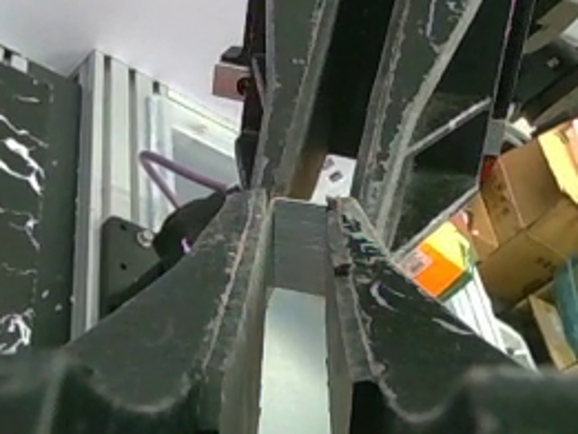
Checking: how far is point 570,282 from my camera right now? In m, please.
That's 2.877 metres.
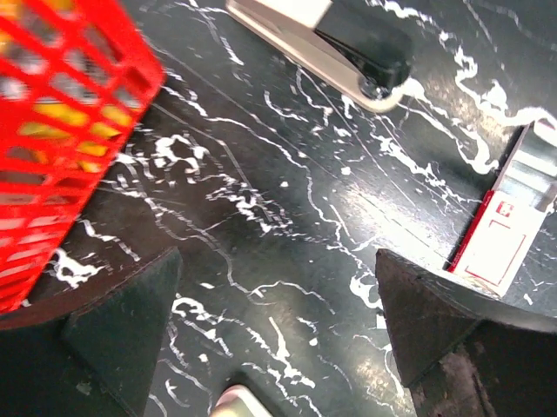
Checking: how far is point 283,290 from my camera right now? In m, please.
That's 0.268 metres.
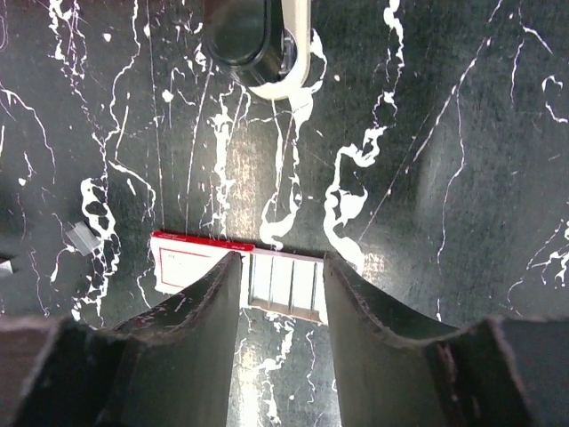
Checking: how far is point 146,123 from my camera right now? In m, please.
That's 0.212 metres.
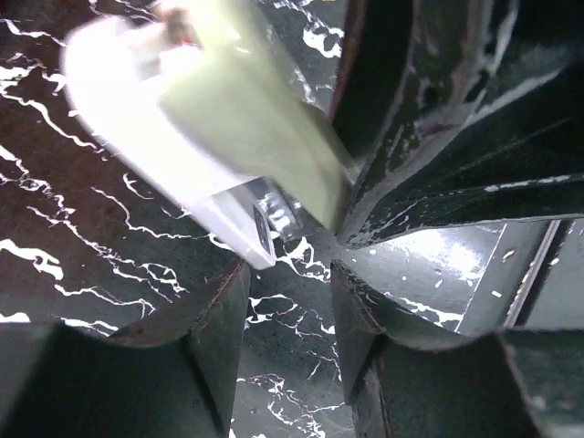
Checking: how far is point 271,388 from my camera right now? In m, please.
That's 0.255 metres.
